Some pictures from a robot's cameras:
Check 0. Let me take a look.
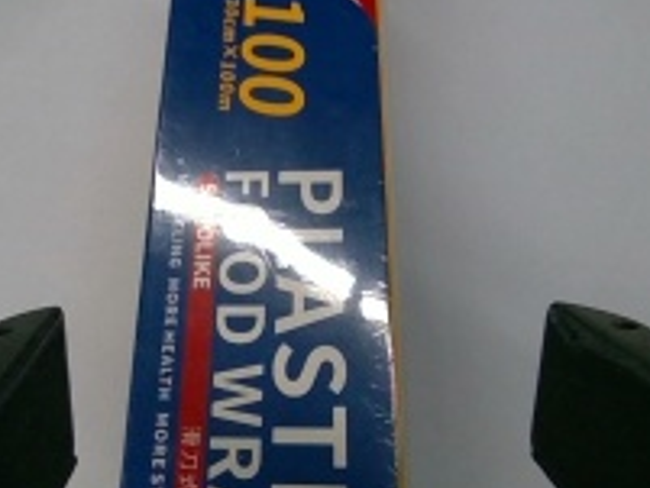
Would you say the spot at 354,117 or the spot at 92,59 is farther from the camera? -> spot at 92,59
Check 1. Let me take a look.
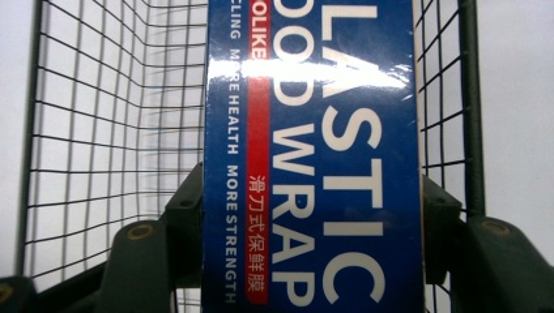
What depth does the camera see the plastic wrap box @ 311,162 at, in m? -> 0.057
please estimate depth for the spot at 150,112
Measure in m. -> 0.177
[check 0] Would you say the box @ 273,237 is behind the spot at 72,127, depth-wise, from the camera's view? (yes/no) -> no
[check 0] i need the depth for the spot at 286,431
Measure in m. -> 0.127
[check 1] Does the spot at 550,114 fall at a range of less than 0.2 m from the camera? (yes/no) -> yes
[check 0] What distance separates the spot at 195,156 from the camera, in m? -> 0.154
